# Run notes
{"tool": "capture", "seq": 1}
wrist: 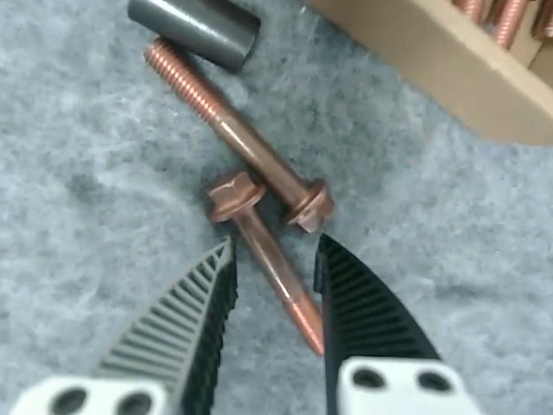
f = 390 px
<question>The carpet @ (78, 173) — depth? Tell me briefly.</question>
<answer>Depth: 4.9 inches.</answer>
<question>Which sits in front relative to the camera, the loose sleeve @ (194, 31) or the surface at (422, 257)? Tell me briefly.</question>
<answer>The nearer one is the loose sleeve @ (194, 31).</answer>
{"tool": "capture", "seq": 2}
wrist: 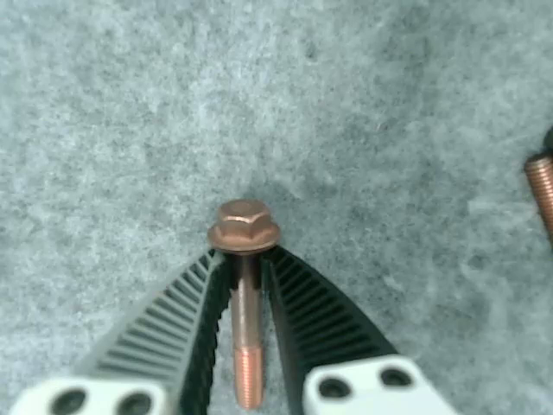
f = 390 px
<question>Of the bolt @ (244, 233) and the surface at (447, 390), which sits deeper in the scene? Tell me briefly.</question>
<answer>The surface at (447, 390) is further away.</answer>
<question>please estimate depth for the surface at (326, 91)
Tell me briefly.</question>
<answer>About 4.8 inches.</answer>
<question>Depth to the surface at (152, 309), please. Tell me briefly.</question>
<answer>About 3.7 inches.</answer>
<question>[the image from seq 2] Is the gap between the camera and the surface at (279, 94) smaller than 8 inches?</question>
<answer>Yes</answer>
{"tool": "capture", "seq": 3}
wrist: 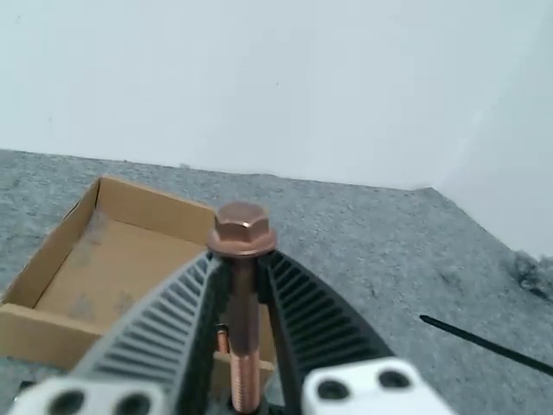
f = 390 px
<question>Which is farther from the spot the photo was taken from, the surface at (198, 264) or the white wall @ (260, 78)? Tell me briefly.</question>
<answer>The white wall @ (260, 78) lies farther out.</answer>
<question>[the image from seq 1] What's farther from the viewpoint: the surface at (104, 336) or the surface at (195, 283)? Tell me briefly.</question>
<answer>The surface at (104, 336) is farther.</answer>
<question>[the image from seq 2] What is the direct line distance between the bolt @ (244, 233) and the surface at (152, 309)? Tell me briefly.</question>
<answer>They're about 1.2 inches apart.</answer>
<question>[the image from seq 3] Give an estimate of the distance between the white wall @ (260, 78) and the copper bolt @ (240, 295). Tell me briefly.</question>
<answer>approx 15.6 inches</answer>
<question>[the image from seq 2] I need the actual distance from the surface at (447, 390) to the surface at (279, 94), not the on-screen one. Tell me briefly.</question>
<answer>4.7 inches</answer>
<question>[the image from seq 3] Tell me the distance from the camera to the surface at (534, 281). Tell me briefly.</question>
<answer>21.2 inches, roughly.</answer>
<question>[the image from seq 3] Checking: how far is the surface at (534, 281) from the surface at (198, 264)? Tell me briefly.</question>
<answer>Straight line: 22.7 inches.</answer>
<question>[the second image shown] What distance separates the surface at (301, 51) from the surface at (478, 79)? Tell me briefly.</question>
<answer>2.2 inches or so.</answer>
